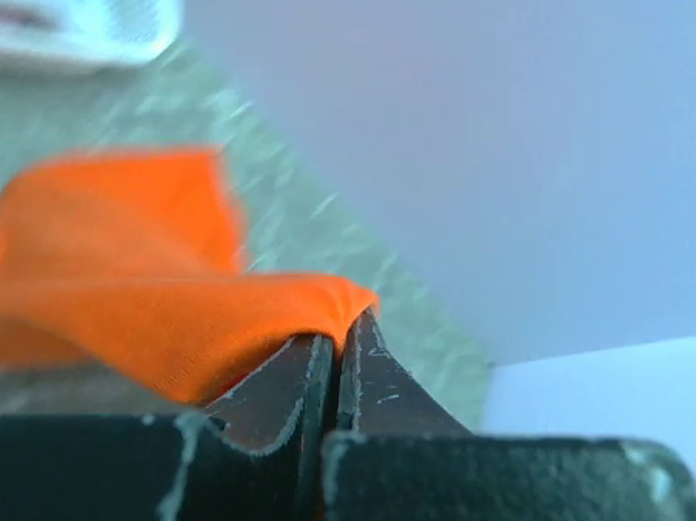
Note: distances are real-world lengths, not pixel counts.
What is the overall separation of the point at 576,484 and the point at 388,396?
2.24 inches

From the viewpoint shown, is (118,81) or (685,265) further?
(685,265)

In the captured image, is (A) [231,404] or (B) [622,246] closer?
(A) [231,404]

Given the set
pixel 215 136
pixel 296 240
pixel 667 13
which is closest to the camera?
pixel 667 13

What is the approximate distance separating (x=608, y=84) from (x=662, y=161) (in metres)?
0.133

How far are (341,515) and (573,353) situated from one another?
1.114 m

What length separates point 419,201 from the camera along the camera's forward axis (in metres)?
0.850

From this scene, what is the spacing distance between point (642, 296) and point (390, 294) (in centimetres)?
38.3

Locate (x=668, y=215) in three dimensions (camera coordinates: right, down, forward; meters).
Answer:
(0.417, -0.058, 0.767)

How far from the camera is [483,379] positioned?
1117 mm

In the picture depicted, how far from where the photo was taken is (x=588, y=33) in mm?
605

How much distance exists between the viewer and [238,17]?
0.684 m

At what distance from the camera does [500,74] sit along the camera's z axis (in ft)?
2.183

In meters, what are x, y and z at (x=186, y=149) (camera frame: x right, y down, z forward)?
(-0.181, -0.125, 0.684)

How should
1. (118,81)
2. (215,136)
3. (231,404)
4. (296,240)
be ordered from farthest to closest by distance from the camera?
(296,240)
(215,136)
(118,81)
(231,404)

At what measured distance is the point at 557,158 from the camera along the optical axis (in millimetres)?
738

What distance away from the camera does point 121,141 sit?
0.621 m

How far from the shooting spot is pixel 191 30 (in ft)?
2.332

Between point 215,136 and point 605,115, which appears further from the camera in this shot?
point 215,136

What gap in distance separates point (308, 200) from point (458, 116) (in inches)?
9.36

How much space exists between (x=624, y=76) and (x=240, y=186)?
454 mm

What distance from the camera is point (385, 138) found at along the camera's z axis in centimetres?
77.4

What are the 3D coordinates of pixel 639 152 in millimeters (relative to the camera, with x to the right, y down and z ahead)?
(347, -129, 702)
